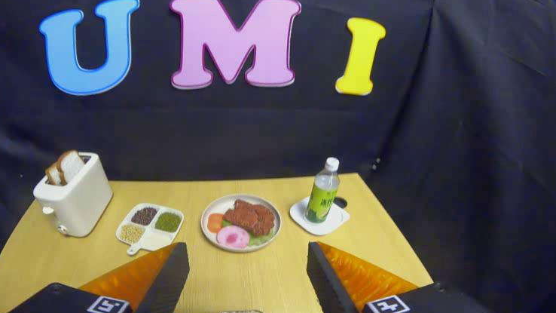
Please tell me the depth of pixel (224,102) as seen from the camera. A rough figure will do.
about 698 mm
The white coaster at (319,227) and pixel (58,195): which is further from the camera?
the white coaster at (319,227)
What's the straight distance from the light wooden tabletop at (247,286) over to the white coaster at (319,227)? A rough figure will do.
about 245 mm
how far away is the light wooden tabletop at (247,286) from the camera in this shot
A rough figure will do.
about 431 mm
